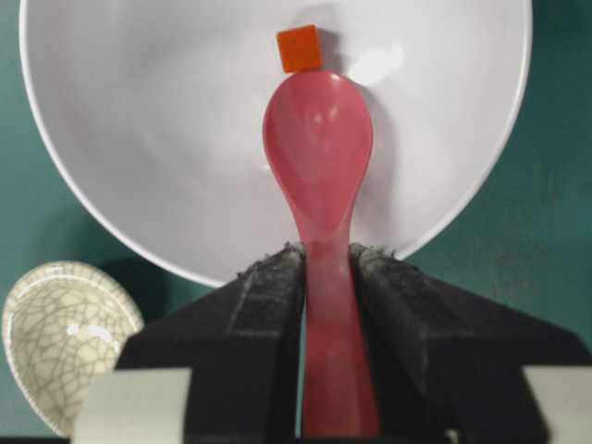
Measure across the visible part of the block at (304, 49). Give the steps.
Physical span ≈ 1.5 cm
Endpoints: (281, 54), (321, 46)
Apparent span = sqrt((321 - 281)^2 + (54 - 46)^2) = 41 px
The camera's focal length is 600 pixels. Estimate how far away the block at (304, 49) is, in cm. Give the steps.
Depth = focal length * physical span / apparent span = 600 * 1.5 / 41 = 22.0 cm
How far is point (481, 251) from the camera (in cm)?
25.5
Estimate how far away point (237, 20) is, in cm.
22.9
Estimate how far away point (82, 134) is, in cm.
20.1
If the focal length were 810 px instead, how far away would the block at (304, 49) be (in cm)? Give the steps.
Depth = focal length * physical span / apparent span = 810 * 1.5 / 41 = 29.6 cm
